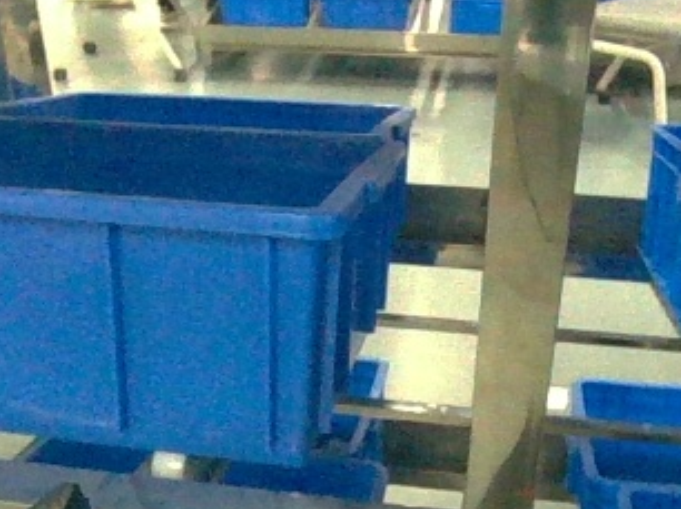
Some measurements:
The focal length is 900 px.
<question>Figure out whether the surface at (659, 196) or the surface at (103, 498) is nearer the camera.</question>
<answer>the surface at (103, 498)</answer>
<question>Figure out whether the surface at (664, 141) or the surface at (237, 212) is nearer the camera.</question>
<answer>the surface at (237, 212)</answer>
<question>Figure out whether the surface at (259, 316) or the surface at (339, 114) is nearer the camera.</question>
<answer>the surface at (259, 316)</answer>
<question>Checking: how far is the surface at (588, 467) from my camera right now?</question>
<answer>106.9 centimeters</answer>
